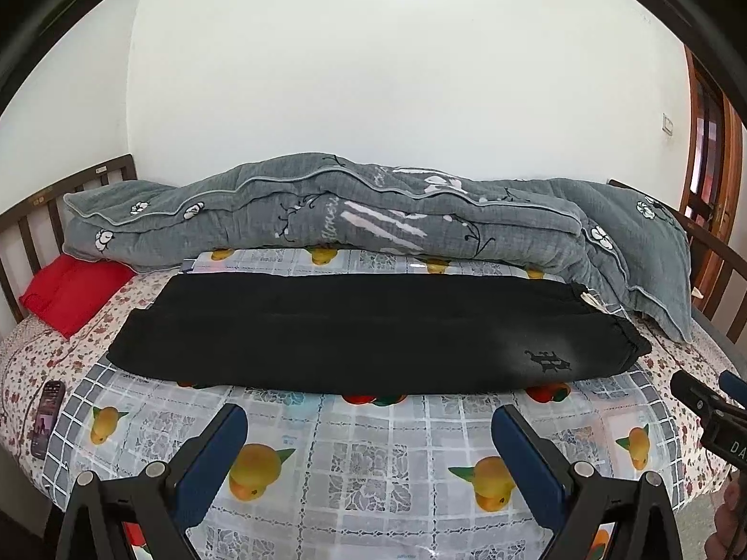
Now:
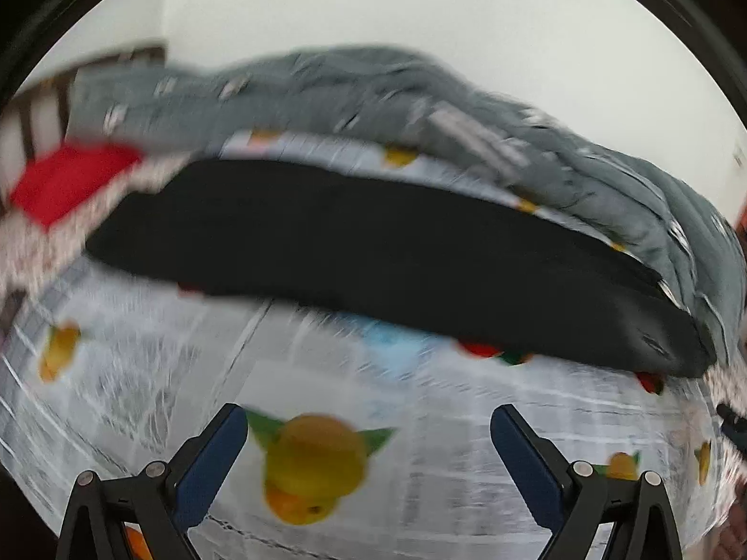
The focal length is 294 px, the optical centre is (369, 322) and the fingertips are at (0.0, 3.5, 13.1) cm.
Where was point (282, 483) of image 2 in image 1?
[238, 478]
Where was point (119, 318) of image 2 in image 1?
[142, 401]
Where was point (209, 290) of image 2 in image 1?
[195, 385]
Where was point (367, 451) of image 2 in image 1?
[280, 460]
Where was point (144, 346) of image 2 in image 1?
[161, 417]
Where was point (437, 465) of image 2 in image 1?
[322, 468]
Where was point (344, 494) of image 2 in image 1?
[269, 484]
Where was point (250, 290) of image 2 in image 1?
[219, 383]
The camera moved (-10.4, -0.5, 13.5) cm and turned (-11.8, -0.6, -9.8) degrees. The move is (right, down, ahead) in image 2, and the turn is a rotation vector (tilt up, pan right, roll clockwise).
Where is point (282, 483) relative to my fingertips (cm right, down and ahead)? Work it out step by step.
Same point in image 1: (238, 478)
Lens distortion: too large to triangulate
Depth ~ 13.6 cm
Right of the camera ~ -4.7 cm
Down from the camera ~ 8.6 cm
From the fingertips = (right, down, depth) - fingertips = (-4.7, 8.6, 13.6) - (0.0, 3.5, 13.1) = (-4.7, 5.1, 0.5) cm
Would closing now pinch that exact spot? no
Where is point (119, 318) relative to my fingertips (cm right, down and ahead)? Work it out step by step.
Same point in image 1: (142, 401)
Lens distortion: too large to triangulate
Depth ~ 17.9 cm
Right of the camera ~ -20.8 cm
Down from the camera ~ -0.3 cm
From the fingertips = (right, down, depth) - fingertips = (-20.8, -0.3, 17.9) - (0.0, 3.5, 13.1) = (-20.8, -3.8, 4.8) cm
Would closing now pinch that exact spot? no
